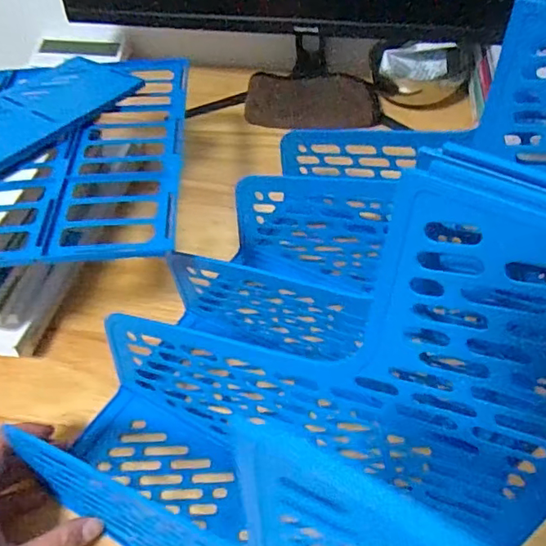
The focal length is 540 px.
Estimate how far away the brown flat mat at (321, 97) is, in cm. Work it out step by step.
Opposite edges: (245, 100), (379, 103)
Real size ≈ 15.1 cm
Size in pixels = √((379 − 245)² + (103 − 100)²) = 134 px
Depth = focal length × real size ÷ size in pixels = 540 × 15.1 ÷ 134 = 60.9 cm
